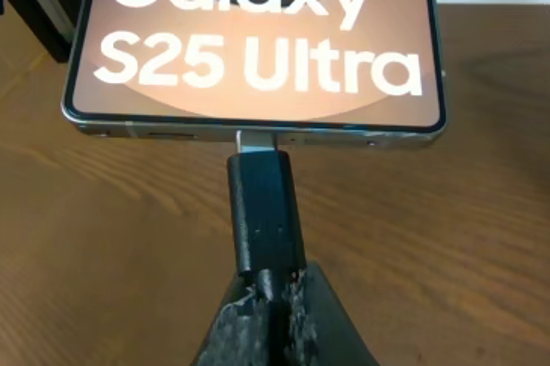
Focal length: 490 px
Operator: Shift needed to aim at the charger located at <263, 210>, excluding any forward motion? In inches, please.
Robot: Left: 0.0 in; up: 0.7 in
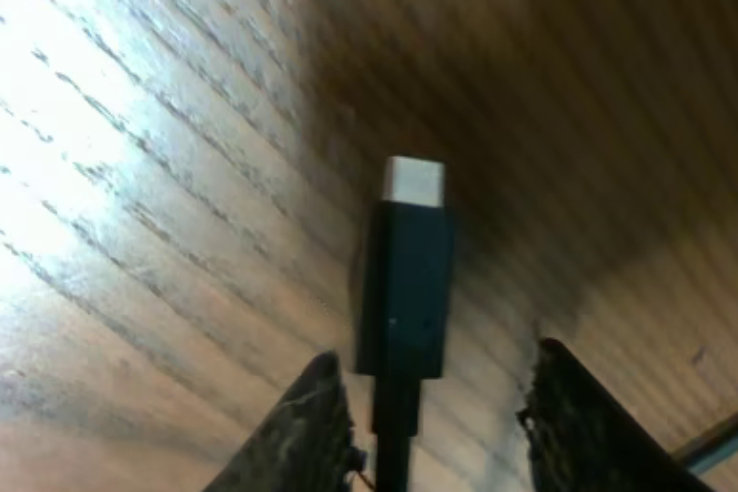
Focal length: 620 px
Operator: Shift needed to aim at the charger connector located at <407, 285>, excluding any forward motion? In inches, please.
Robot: Left: 0.1 in; up: 0.8 in
